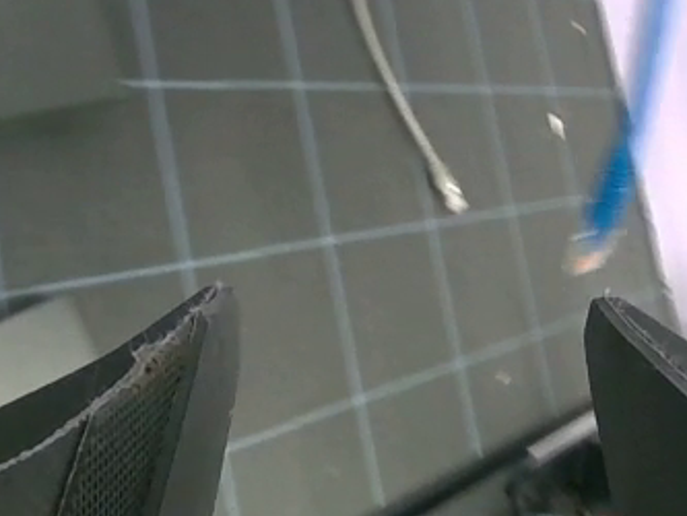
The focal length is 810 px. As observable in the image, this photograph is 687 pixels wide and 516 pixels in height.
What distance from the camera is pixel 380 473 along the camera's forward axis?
0.56 m

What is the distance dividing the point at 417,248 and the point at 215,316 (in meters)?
0.48

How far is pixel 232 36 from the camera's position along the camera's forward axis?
1.732ft

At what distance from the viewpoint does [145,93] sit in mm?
481

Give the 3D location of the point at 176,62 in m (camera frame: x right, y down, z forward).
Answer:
(-0.101, -0.118, 0.497)

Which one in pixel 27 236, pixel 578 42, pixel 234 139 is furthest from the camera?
pixel 578 42

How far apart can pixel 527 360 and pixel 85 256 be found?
0.38 metres

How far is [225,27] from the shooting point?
20.67 inches

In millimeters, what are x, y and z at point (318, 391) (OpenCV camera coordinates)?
(-15, 85, 531)

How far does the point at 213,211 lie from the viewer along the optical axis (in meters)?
0.50

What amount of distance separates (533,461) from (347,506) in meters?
0.19

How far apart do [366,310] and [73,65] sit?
24.9cm

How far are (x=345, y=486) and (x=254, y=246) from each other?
16.5 centimetres

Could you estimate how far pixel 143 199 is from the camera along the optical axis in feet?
1.55

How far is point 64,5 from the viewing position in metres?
0.43

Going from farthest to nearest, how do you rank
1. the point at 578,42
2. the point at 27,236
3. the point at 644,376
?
the point at 578,42 > the point at 27,236 > the point at 644,376

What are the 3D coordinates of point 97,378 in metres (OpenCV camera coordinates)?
(-0.030, 0.015, 0.105)

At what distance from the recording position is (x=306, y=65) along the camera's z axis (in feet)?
1.85

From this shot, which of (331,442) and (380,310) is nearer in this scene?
(331,442)

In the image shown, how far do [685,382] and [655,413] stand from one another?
0.038 ft

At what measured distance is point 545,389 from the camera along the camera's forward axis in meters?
0.69

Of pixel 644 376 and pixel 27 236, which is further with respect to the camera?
pixel 27 236

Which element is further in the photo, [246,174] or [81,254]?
[246,174]
